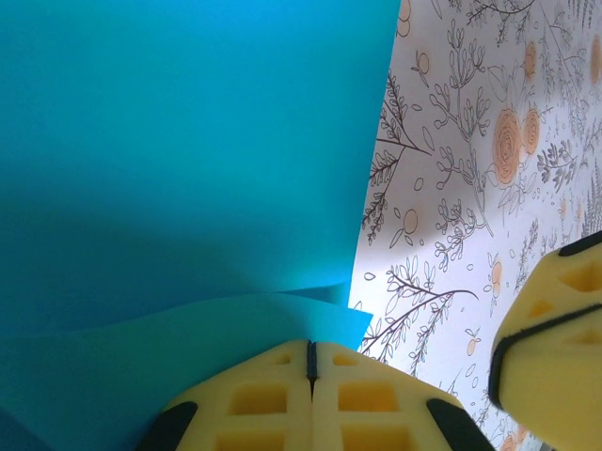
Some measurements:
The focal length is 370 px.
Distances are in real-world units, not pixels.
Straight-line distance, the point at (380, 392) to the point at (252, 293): 33 mm.
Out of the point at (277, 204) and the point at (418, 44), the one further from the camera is the point at (418, 44).
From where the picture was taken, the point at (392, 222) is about 121 mm away.
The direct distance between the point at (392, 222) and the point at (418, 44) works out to 61 mm.
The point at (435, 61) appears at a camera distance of 131 mm.
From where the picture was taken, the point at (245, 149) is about 78 mm away.
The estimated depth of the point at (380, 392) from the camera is 70 mm.
